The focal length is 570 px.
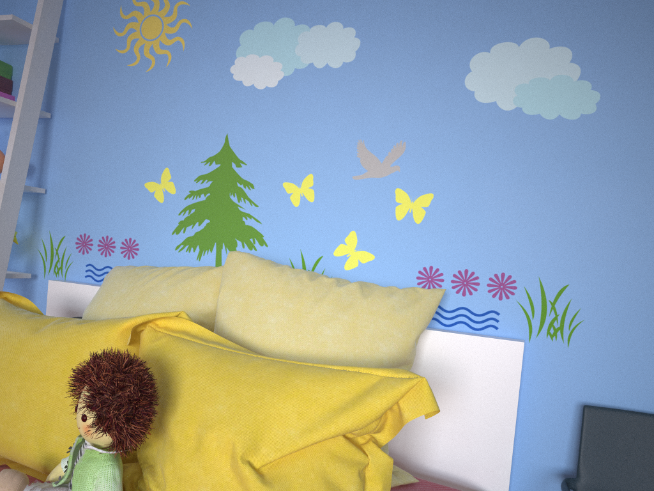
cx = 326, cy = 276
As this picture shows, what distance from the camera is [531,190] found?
150 cm

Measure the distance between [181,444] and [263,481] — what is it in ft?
0.58

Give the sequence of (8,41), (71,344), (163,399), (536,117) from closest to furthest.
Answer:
(163,399), (71,344), (536,117), (8,41)

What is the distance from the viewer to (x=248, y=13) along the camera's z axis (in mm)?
1774

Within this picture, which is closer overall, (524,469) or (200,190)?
(524,469)

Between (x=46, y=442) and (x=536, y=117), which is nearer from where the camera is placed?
(x=46, y=442)

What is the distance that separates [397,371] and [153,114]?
51.5 inches

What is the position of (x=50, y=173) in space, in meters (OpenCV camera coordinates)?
(-0.99, -0.37, 2.04)

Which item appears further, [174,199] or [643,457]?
[174,199]

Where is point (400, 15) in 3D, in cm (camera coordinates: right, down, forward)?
(21, -74, 161)

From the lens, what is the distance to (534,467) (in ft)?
4.92

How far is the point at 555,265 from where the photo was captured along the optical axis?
4.86 ft

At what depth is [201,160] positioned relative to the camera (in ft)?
6.01

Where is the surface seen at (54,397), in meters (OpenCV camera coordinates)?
(-0.56, 0.25, 1.17)

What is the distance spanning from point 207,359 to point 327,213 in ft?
2.33

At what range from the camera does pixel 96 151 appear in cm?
197

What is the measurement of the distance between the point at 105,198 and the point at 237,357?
1101 millimetres

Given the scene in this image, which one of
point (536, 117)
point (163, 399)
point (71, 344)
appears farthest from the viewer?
point (536, 117)

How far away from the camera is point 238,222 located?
179cm

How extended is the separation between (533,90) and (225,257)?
1.02 metres

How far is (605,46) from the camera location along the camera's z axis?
1440 mm

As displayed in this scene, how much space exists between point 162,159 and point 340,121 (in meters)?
0.62

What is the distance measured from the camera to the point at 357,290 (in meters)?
1.41
